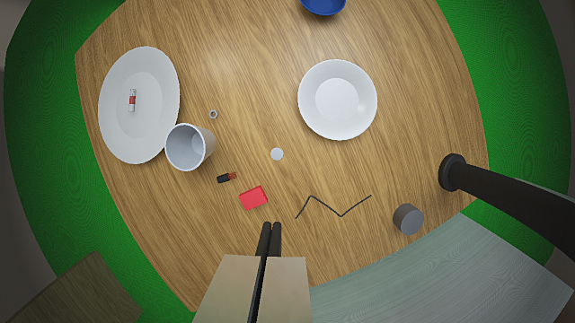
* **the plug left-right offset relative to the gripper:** Left by 10.9 cm.
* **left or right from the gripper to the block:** Left.
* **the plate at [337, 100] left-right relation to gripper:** Right.
